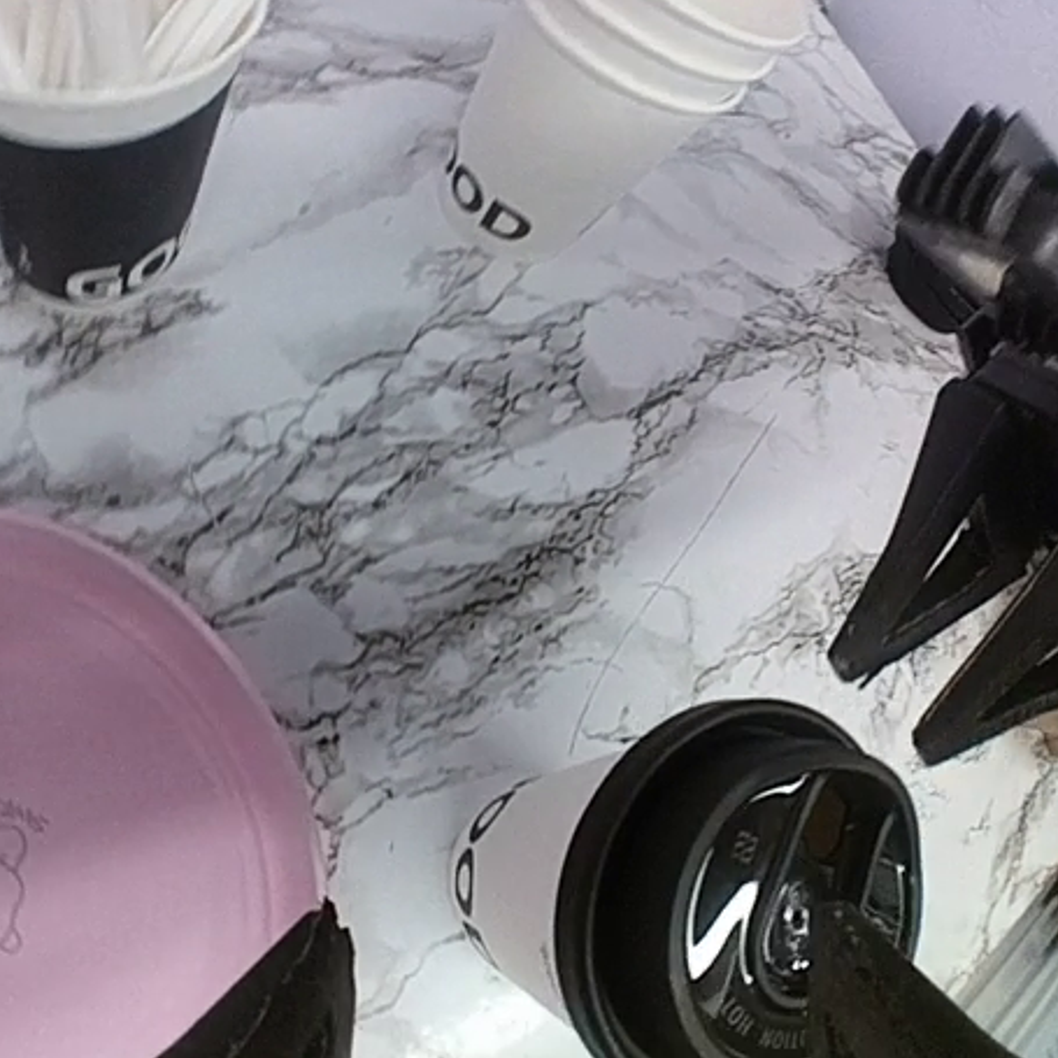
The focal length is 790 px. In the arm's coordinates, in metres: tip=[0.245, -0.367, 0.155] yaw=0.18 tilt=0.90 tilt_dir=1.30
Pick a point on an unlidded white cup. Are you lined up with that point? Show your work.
Unlidded white cup: at (561, 131)
Going straight down, the gripper lands at: (352, 875)
Error right in the image ≈ 0.030 m
Error up in the image ≈ 0.224 m
Image right, in the arm's axes = (cos(yaw), sin(yaw)) = (cos(0.18), sin(0.18)) = (0.984, 0.179)
Image up, in the arm's axes = (-sin(yaw), cos(yaw)) = (-0.179, 0.984)
Move = error right × image right + error up × image up = 0.030 × (0.984, 0.179) + 0.224 × (-0.179, 0.984) = (-0.011, 0.226) m
Goal = tip + move = (0.245, -0.367) + (-0.011, 0.226) = (0.234, -0.141) m
Length of the move = √((-0.011)² + 0.226²) = 0.226 m
Lined up (within 0.02 m)? 0.226 ≥ 0.02, so no
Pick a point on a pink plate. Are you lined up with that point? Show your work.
Pink plate: at (63, 824)
Going straight down, the gripper lands at: (352, 875)
Error right in the image ≈ -0.085 m
Error up in the image ≈ 0.008 m
Image right, in the arm's axes = (cos(yaw), sin(yaw)) = (cos(0.18), sin(0.18)) = (0.984, 0.179)
Image up, in the arm's axes = (-sin(yaw), cos(yaw)) = (-0.179, 0.984)
Move = error right × image right + error up × image up = -0.085 × (0.984, 0.179) + 0.008 × (-0.179, 0.984) = (-0.085, -0.007) m
Goal = tip + move = (0.245, -0.367) + (-0.085, -0.007) = (0.160, -0.374) m
Length of the move = √((-0.085)² + (-0.007)²) = 0.085 m
Lined up (within 0.02 m)? 0.085 ≥ 0.02, so no
